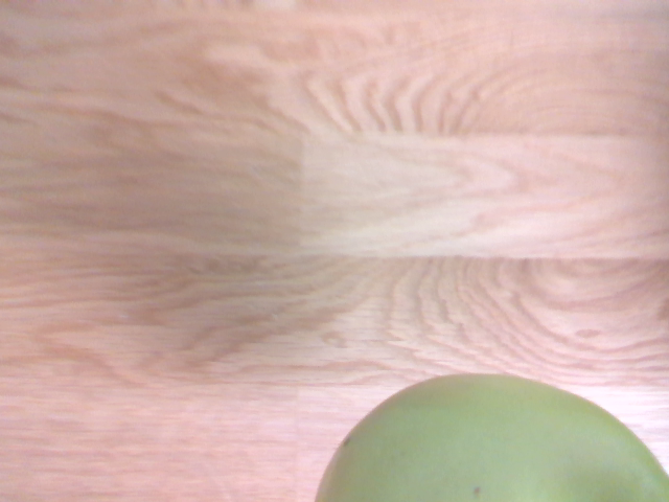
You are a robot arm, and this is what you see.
> Calculate the distance from the spot at pixel (351, 105) to the spot at pixel (498, 109). I need it in metres.
0.059 metres
> Give the depth of the spot at pixel (553, 147) relative to the camera. I need it in metres.
0.258 metres
> How far is the spot at pixel (553, 147) away from the spot at pixel (621, 17), in metres?
0.059 metres
